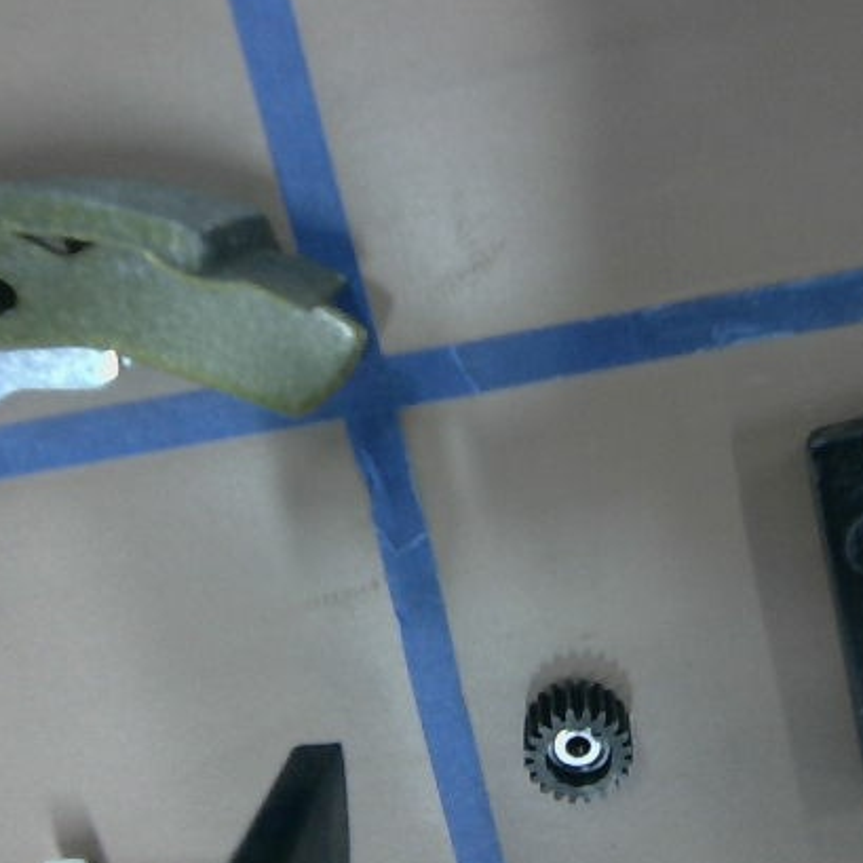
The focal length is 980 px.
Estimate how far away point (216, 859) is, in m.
0.209
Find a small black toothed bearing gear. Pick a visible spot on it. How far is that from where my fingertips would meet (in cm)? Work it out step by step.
Where the fingertips would meet: pixel (638, 759), depth ≈ 16.0 cm
Small black toothed bearing gear: pixel (579, 726), depth ≈ 19.1 cm
Forward = object depth - fingertip depth = 19.1 - 16.0 = 3.1 cm
Right of the fingertips ≈ -0.9 cm
Down from the fingertips ≈ 0.5 cm
Total distance = √(forward² + right² + down²) = √(3.1² + (-0.9)² + 0.5²) = 3.3 cm
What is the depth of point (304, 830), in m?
0.123
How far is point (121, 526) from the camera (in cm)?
18.7
